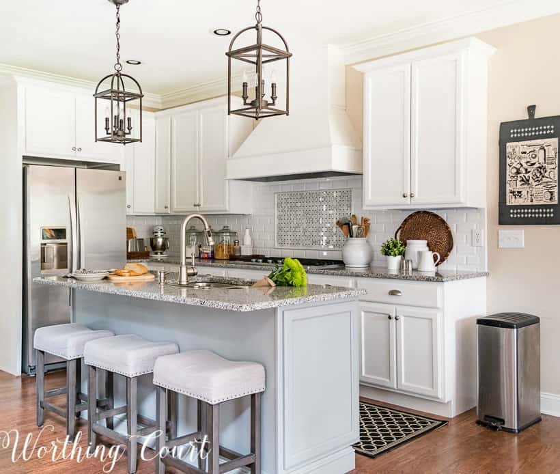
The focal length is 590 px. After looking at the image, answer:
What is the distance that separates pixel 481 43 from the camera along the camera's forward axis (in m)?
3.90

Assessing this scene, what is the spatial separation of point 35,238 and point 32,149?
0.78 metres

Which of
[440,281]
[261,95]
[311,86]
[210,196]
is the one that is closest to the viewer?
[261,95]

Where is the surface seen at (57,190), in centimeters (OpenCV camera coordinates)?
(-190, -39, 503)

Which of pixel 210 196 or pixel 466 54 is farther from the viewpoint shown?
pixel 210 196

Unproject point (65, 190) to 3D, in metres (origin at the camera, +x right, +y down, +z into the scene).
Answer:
(-1.85, -0.40, 5.07)

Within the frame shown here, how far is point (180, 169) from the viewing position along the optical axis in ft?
19.6

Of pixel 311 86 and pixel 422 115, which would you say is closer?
pixel 422 115

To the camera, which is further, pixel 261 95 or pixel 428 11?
pixel 428 11

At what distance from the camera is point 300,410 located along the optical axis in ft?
8.81

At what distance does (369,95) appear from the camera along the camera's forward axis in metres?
4.30

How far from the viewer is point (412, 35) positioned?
4.38m

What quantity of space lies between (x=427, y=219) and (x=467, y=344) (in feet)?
3.24

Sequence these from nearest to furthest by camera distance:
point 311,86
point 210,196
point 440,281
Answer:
point 440,281
point 311,86
point 210,196

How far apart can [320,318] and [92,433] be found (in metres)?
1.41

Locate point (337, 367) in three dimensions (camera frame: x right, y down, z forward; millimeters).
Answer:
(283, 642, 2887)

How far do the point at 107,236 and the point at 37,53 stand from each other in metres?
1.67

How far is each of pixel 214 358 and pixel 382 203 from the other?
2.00m

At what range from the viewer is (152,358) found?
296cm

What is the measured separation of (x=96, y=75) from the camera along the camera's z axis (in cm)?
570

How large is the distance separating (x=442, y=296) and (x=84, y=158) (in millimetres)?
3520

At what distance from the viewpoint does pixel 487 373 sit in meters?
3.57

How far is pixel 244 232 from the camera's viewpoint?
231 inches
